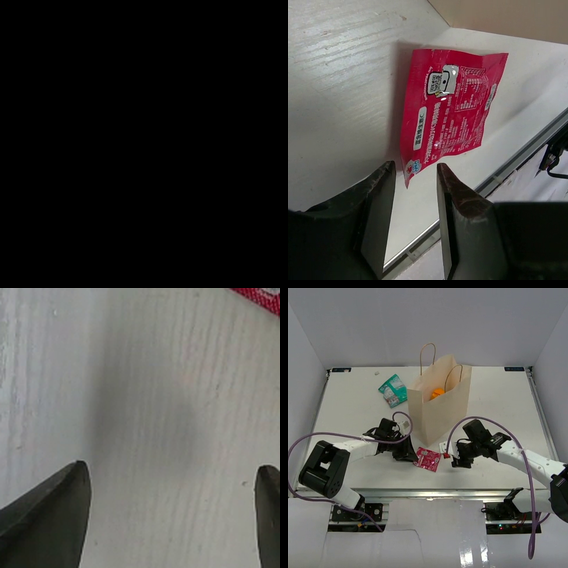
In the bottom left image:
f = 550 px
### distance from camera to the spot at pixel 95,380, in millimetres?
Approximately 207 mm.

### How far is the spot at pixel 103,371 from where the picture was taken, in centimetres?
Estimated at 20.6 cm.

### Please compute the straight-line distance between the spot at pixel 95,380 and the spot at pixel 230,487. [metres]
Close to 0.068 m.

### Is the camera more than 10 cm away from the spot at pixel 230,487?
yes

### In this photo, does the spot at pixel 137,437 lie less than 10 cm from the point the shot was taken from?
no

